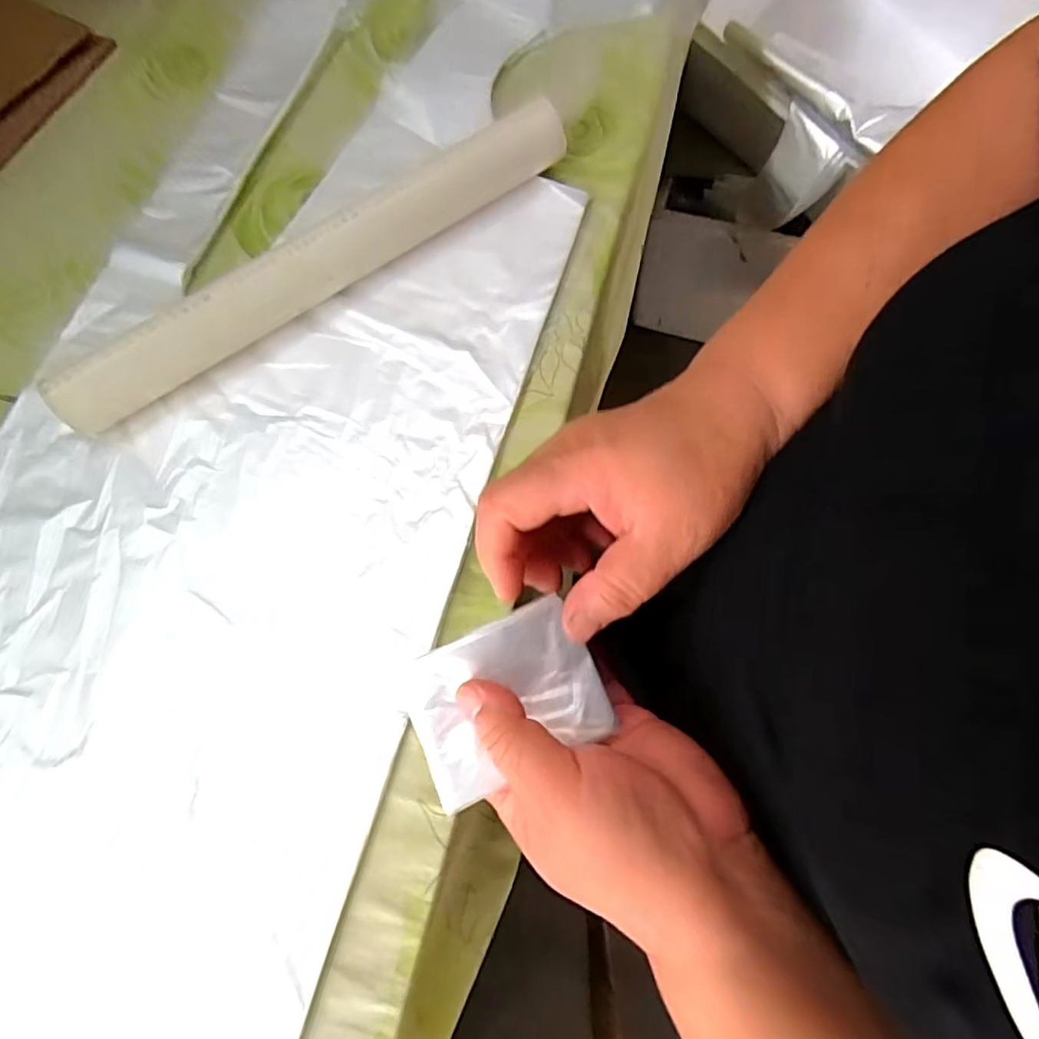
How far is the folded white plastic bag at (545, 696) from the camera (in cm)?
26.0
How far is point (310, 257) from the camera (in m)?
0.353
